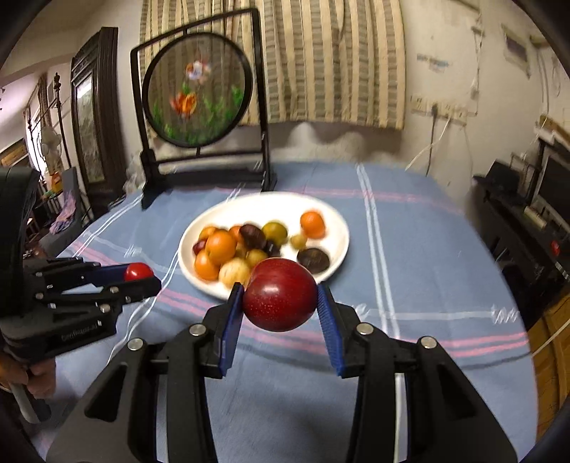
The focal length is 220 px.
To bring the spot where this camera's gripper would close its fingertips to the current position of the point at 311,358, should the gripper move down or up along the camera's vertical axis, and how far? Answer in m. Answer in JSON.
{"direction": "down", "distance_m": 0.092}

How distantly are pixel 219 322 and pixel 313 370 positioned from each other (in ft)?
0.497

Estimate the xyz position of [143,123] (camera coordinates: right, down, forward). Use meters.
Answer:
(-0.376, -0.295, 0.451)

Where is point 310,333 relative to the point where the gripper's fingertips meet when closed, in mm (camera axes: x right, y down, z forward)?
(29, 73, 90)

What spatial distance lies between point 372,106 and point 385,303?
85.2cm

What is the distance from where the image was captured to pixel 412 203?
40.1 cm

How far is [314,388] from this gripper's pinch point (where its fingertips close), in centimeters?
12.2

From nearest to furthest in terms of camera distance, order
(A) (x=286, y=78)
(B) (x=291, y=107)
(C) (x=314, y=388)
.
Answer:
(C) (x=314, y=388), (A) (x=286, y=78), (B) (x=291, y=107)

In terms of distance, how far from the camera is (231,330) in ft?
0.279

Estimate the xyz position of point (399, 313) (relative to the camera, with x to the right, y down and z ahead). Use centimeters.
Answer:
(13.6, 9.4, 21.6)

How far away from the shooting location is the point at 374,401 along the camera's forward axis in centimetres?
4.3

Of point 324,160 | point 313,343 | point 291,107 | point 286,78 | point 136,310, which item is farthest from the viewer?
point 324,160

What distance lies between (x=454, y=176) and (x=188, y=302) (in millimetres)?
1310

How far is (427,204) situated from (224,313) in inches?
18.18

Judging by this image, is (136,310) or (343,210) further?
(343,210)

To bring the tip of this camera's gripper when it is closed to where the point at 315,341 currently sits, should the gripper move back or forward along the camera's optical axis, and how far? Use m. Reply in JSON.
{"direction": "forward", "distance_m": 0.081}

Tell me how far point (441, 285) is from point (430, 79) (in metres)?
1.071

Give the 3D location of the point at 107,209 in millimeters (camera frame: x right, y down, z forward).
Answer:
(-1411, -187, 1346)

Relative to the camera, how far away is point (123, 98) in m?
1.049

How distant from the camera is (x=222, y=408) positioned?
15.2 centimetres

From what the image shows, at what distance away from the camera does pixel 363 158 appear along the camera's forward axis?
3.365ft

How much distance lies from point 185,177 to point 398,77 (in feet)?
2.977

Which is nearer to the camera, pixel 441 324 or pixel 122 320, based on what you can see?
pixel 441 324

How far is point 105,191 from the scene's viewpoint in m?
1.264

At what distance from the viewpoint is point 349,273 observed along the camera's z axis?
0.284 metres

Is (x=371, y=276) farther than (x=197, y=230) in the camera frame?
No

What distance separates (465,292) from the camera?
21.2 cm
